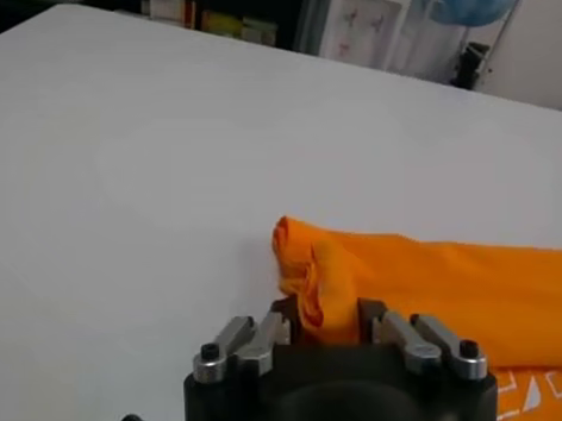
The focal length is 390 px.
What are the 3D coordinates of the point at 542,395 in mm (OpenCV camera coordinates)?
(161, 114, 227)

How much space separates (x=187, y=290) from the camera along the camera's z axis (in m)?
0.218

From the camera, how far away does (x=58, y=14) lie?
0.495m

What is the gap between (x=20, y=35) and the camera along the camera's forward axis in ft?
1.409

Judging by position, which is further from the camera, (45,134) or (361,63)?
(361,63)

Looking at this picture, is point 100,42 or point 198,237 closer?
point 198,237

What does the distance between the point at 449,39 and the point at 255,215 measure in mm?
1989

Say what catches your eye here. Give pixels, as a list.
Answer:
- orange fabric [323, 296]

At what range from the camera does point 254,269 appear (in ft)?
0.782

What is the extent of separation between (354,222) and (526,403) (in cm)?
15.7

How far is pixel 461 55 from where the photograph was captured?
6.066 ft

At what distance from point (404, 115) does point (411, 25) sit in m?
1.613

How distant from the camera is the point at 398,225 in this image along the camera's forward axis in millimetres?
294

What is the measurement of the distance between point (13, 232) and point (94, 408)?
0.119 m

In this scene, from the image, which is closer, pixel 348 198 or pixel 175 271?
pixel 175 271

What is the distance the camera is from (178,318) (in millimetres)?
204

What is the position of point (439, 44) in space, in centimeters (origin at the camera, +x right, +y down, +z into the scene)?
(78.9, -82.1, 188.4)

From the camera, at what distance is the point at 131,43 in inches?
18.53
